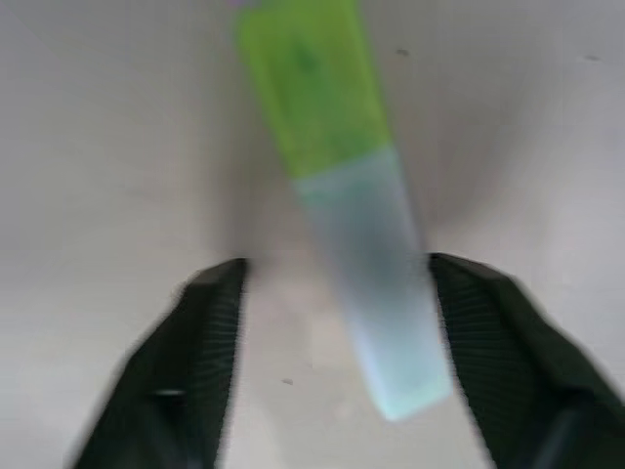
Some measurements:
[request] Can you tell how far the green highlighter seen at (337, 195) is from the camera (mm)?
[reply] Around 95 mm.
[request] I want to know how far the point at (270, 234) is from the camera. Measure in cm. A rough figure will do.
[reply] Roughly 10 cm from the viewpoint.
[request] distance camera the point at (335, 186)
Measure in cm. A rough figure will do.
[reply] It's roughly 9 cm from the lens.
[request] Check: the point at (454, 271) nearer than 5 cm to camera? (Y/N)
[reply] N
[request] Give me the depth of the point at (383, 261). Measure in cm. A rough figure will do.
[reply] 10 cm or so.
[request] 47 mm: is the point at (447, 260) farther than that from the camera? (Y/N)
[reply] Y
